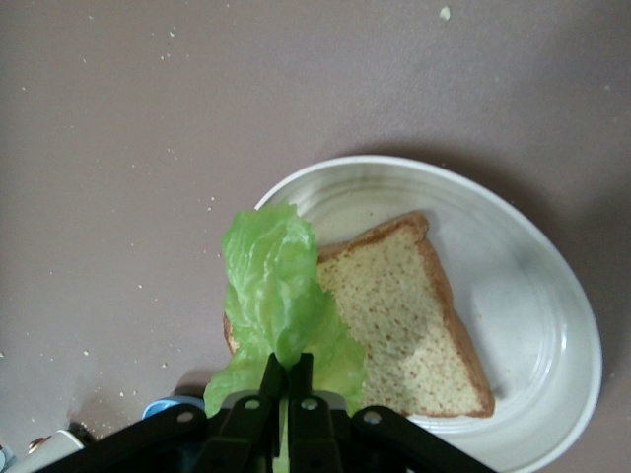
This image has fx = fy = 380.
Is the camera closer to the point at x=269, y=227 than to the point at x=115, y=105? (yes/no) yes
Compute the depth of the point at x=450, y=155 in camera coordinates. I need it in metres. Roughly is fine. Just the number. 0.18
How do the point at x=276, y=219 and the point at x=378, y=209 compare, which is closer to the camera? point at x=276, y=219
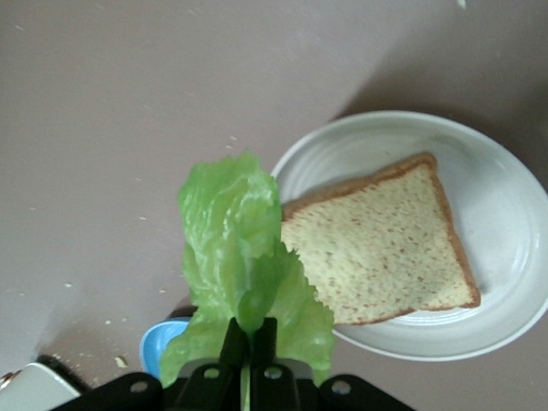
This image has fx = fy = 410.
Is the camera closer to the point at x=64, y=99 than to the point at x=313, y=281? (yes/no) no
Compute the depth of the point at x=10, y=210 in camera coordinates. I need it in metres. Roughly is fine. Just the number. 0.51
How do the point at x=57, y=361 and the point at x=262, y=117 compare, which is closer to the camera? point at x=262, y=117
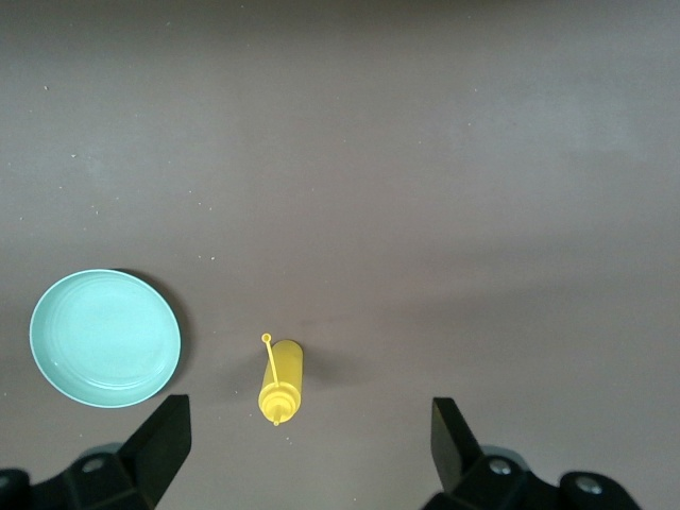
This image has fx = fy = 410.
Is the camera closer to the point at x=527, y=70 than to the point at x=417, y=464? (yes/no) yes
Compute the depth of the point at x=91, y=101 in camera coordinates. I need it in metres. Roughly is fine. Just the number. 0.53
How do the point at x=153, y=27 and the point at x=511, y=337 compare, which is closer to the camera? point at x=153, y=27
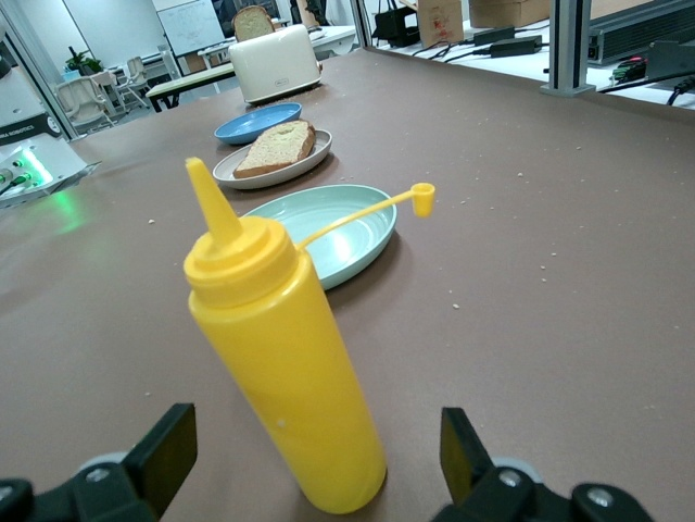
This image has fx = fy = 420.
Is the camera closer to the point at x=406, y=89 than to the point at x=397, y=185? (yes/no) no
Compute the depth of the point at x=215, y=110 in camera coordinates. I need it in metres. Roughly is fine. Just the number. 1.30
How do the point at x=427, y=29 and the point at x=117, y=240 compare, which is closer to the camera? point at x=117, y=240
